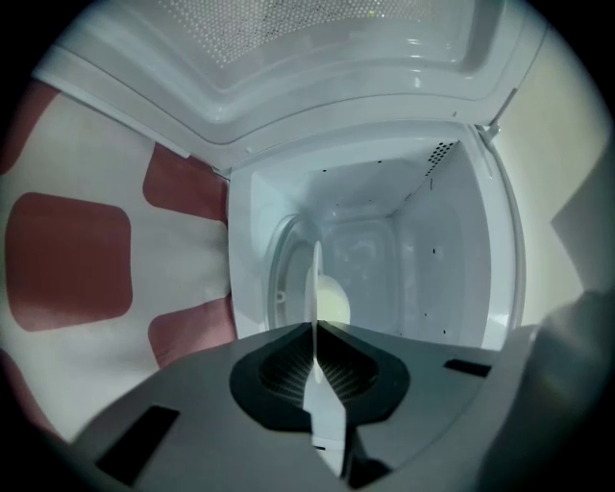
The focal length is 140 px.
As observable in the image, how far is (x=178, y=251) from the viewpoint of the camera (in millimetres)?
92

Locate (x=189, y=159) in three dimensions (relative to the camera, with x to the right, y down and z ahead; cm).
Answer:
(-11.0, -8.3, 9.8)

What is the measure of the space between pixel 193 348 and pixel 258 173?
0.529ft

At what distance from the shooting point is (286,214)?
0.171 m

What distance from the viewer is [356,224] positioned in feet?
1.079

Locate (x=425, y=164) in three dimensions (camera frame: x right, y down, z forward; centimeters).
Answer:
(11.2, -8.1, 10.6)

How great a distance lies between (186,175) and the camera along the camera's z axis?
0.322 feet

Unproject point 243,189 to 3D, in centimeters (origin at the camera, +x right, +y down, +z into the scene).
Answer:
(-5.9, -5.3, 11.8)

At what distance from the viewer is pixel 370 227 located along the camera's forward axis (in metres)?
0.322

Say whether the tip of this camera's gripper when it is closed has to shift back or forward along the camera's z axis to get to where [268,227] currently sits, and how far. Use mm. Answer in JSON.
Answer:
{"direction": "forward", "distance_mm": 25}

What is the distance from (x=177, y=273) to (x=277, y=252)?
88mm

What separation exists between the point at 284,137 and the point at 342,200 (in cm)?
18.6

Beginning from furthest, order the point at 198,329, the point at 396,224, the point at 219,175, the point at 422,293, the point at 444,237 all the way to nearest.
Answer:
the point at 396,224 > the point at 422,293 > the point at 444,237 > the point at 219,175 > the point at 198,329

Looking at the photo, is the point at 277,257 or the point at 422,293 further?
the point at 422,293

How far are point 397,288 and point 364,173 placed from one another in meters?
0.268

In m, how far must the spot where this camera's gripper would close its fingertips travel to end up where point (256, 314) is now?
0.052

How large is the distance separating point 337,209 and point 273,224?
0.187 m

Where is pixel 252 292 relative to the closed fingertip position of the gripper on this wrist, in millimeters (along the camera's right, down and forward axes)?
(-54, -18, 2)

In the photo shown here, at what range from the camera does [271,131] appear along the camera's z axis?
0.081 m

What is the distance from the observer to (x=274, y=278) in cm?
12.7

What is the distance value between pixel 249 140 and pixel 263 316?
13.8 cm

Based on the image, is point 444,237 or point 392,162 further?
point 444,237

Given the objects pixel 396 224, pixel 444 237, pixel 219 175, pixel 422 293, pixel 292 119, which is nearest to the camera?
pixel 292 119

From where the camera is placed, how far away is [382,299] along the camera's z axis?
0.308 meters

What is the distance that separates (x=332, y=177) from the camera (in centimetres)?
16.5

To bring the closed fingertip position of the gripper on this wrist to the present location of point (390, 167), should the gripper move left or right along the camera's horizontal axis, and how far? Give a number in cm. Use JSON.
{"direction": "right", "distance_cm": 8.0}

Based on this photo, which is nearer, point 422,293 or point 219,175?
point 219,175
